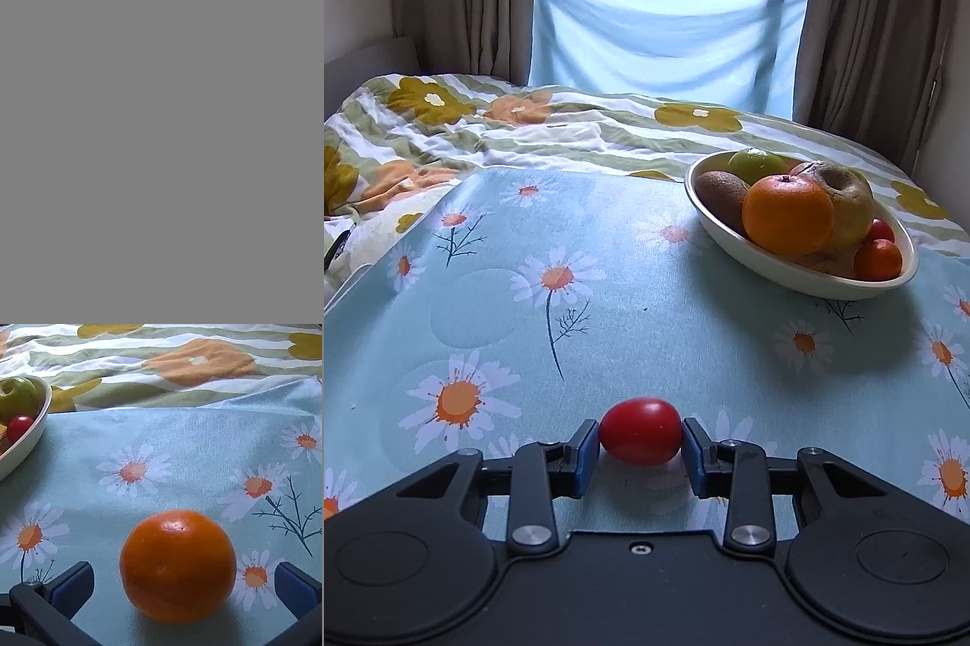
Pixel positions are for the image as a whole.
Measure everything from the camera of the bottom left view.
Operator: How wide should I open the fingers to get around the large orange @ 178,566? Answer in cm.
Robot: 5.6 cm
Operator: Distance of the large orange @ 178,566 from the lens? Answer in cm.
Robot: 13.0 cm
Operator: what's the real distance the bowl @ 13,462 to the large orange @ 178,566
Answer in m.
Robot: 0.183 m
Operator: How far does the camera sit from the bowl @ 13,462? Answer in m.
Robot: 0.231 m
